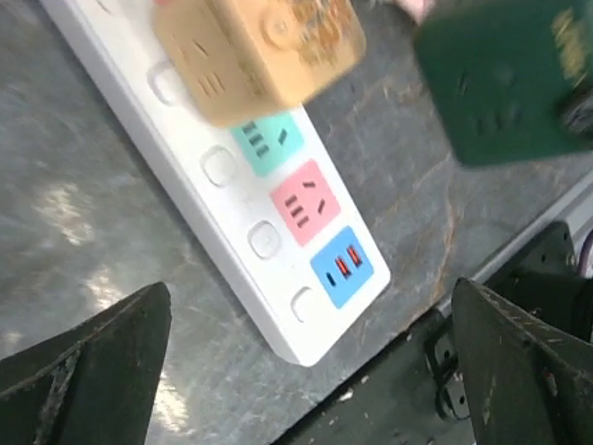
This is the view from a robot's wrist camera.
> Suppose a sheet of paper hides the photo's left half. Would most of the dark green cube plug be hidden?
no
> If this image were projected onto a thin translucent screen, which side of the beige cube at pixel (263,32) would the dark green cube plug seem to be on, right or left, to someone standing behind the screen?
left
